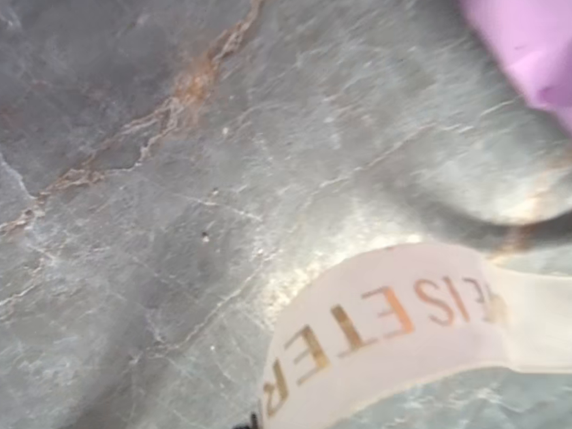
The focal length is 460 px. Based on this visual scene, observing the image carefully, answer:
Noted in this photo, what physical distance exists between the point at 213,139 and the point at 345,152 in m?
0.041

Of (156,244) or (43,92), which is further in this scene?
(156,244)

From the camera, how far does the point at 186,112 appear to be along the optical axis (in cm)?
13.4

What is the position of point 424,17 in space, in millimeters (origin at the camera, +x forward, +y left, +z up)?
(130, -38, 52)

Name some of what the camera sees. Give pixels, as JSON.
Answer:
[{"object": "ribbon", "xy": [366, 335]}]

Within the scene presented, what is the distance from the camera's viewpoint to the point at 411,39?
132mm

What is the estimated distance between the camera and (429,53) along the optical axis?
134 millimetres

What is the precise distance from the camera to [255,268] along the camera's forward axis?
15.4cm

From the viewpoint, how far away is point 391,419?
0.600 feet

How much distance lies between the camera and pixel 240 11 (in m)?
0.125

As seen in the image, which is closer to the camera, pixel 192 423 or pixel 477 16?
pixel 477 16

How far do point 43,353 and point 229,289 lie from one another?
0.071m

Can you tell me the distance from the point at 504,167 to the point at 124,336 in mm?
136

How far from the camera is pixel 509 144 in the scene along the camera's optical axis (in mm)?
146

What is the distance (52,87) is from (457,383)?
16.8 centimetres

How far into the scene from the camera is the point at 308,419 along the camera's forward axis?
81 millimetres

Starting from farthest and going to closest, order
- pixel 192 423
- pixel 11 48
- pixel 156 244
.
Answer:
pixel 192 423
pixel 156 244
pixel 11 48

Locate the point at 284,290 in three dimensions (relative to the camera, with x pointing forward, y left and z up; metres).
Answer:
(0.159, 0.001, -0.024)
